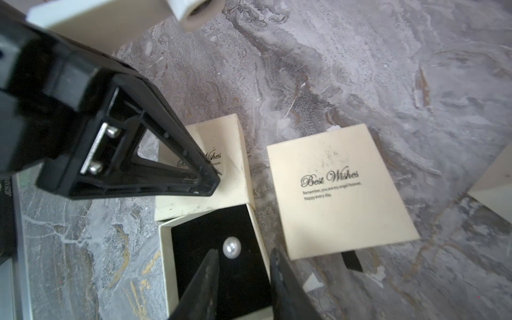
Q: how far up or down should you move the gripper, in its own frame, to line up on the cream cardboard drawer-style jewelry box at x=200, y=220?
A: It's 0.02 metres down in the gripper's frame.
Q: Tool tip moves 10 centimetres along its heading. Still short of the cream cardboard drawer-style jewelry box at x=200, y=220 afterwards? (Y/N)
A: N
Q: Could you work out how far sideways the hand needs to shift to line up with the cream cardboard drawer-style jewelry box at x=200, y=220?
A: About 0.04 metres left, I think.
